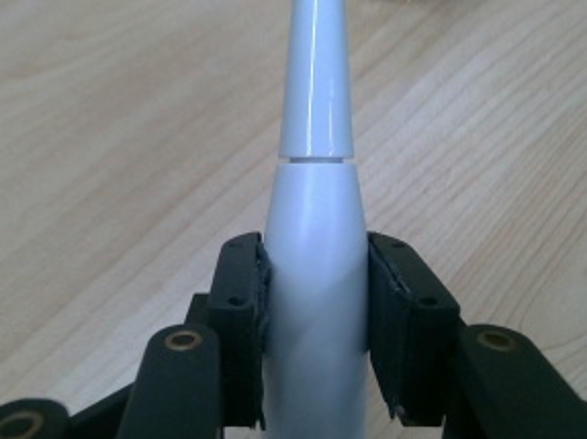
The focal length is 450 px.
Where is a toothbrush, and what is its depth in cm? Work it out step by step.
Location: (315, 223)
Edge pixels: (264, 245), (365, 245)
Apparent span = 365 - 264 = 101 px
Actual span ~ 2.1 cm
Depth = focal length * actual span / apparent span = 450 * 2.1 / 101 = 9.4 cm
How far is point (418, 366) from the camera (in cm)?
7.7
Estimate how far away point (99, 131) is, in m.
0.198
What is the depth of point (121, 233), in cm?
18.5
